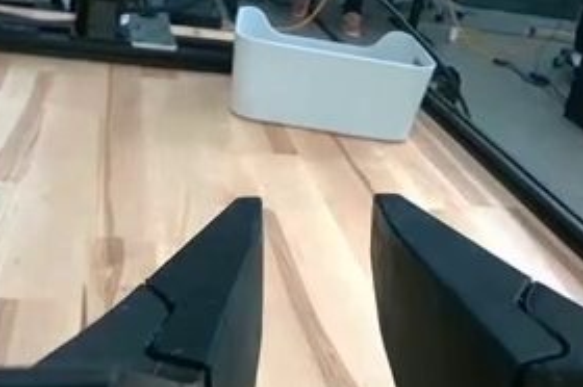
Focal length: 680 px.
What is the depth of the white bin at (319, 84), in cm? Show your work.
Real span ≈ 18.3 cm
Edge pixels: (234, 60), (425, 92)
Apparent span = sqrt((425 - 234)^2 + (92 - 60)^2) = 194 px
Distance = focal length * real span / apparent span = 680 * 18.3 / 194 = 64.1 cm
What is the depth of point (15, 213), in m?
0.44
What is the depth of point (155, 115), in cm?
63.0
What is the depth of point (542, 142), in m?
3.35
